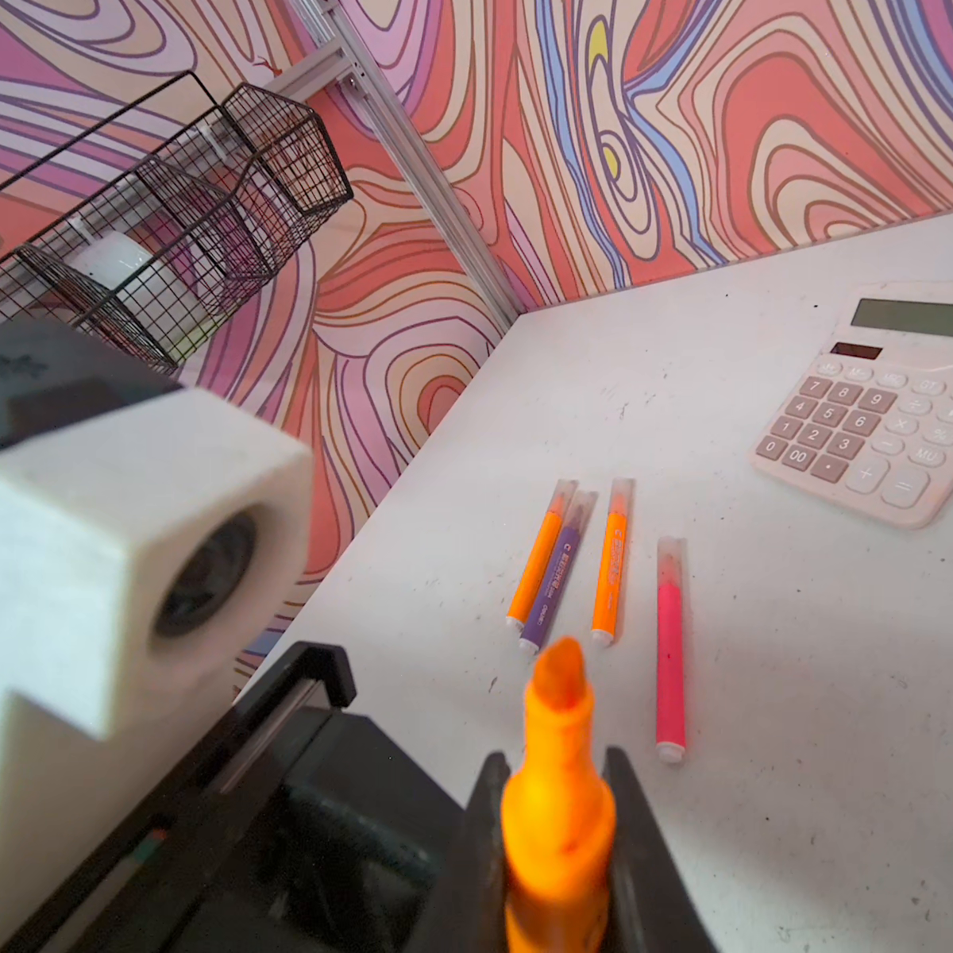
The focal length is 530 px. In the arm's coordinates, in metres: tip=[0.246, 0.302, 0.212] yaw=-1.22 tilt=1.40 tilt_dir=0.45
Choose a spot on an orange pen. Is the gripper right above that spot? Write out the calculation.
Orange pen: at (560, 709)
Going straight down, the gripper lands at: (542, 779)
Gap right in the picture ~ 0.022 m
Gap up in the picture ~ -0.010 m (measured in the arm's xy plane; from this camera angle, the point appears above the landing spot)
Picture right, in the arm's axes = (cos(yaw), sin(yaw)) = (cos(-1.22), sin(-1.22)) = (0.344, -0.939)
Picture up, in the arm's axes = (-sin(yaw), cos(yaw)) = (0.939, 0.344)
Move = gap right * picture right + gap up * picture up = 0.022 * (0.344, -0.939) + (-0.010) * (0.939, 0.344) = (-0.002, -0.024) m
New position = tip + move = (0.246, 0.302) + (-0.002, -0.024) = (0.244, 0.278) m
Distance to move = sqrt((-0.002)**2 + (-0.024)**2) = 0.024 m
Lined up (within 0.02 m)? 0.024 >= 0.02, so no
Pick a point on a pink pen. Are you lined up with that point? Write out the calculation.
Pink pen: at (669, 652)
Going straight down, the gripper lands at: (542, 779)
Gap right in the picture ~ -0.025 m (measured in the arm's xy plane; from this camera angle, the point appears right of the landing spot)
Gap up in the picture ~ 0.140 m
Picture right, in the arm's axes = (cos(yaw), sin(yaw)) = (cos(-1.22), sin(-1.22)) = (0.344, -0.939)
Picture up, in the arm's axes = (-sin(yaw), cos(yaw)) = (0.939, 0.344)
Move = gap right * picture right + gap up * picture up = -0.025 * (0.344, -0.939) + 0.140 * (0.939, 0.344) = (0.123, 0.072) m
New position = tip + move = (0.246, 0.302) + (0.123, 0.072) = (0.369, 0.374) m
Distance to move = sqrt(0.123**2 + 0.072**2) = 0.143 m
Lined up (within 0.02 m)? 0.143 >= 0.02, so no
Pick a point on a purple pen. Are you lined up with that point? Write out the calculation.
Purple pen: at (556, 570)
Going straight down, the gripper lands at: (542, 779)
Gap right in the picture ~ -0.099 m (measured in the arm's xy plane; from this camera angle, the point appears right of the landing spot)
Gap up in the picture ~ 0.235 m
Picture right, in the arm's axes = (cos(yaw), sin(yaw)) = (cos(-1.22), sin(-1.22)) = (0.344, -0.939)
Picture up, in the arm's axes = (-sin(yaw), cos(yaw)) = (0.939, 0.344)
Move = gap right * picture right + gap up * picture up = -0.099 * (0.344, -0.939) + 0.235 * (0.939, 0.344) = (0.187, 0.174) m
New position = tip + move = (0.246, 0.302) + (0.187, 0.174) = (0.433, 0.476) m
Distance to move = sqrt(0.187**2 + 0.174**2) = 0.255 m
Lined up (within 0.02 m)? 0.255 >= 0.02, so no
